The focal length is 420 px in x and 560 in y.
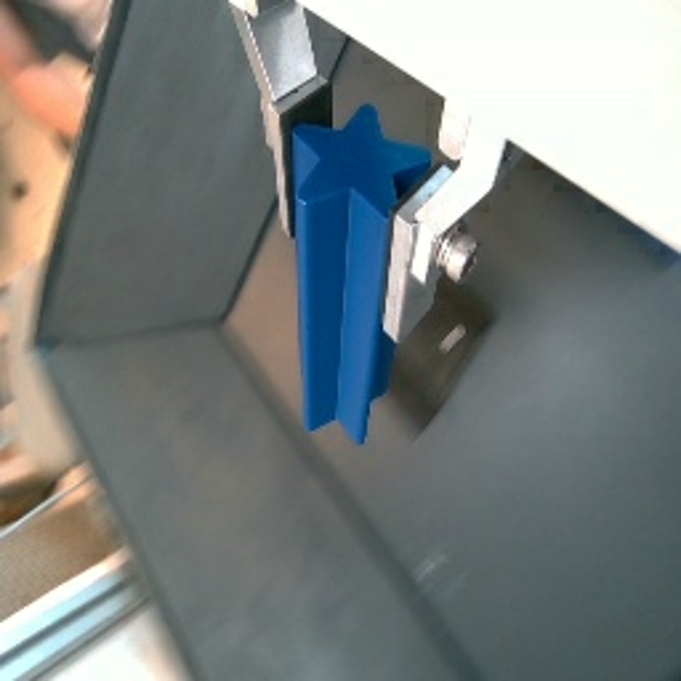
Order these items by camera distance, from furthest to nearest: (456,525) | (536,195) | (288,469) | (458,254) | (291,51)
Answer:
(288,469)
(456,525)
(536,195)
(291,51)
(458,254)

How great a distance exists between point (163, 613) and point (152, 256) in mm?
313

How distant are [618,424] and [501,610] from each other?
0.17 meters

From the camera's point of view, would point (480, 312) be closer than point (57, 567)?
Yes

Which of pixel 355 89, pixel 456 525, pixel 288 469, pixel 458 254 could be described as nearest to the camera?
pixel 458 254

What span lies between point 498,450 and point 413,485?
0.09 metres

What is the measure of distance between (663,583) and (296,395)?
1.238 ft

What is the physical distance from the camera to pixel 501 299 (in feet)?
1.29

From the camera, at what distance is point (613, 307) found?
348mm

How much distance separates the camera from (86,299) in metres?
0.54

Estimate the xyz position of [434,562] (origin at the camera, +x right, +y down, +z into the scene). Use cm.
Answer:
(10.8, 17.7, 43.8)

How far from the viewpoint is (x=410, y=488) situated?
1.467 ft

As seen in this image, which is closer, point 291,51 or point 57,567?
point 291,51

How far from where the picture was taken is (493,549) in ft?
1.33

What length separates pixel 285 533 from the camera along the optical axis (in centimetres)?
46.4

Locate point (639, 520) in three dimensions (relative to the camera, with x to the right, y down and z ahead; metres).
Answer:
(0.258, 0.113, 0.345)

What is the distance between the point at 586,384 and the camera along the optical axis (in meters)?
0.36

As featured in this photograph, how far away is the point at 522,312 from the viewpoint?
0.38m

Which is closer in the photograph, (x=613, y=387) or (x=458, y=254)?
(x=458, y=254)

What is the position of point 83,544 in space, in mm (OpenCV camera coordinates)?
(-651, 400, 1075)

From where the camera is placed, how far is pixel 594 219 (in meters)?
0.35

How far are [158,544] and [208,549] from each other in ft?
0.19

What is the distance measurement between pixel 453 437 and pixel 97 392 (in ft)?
1.44
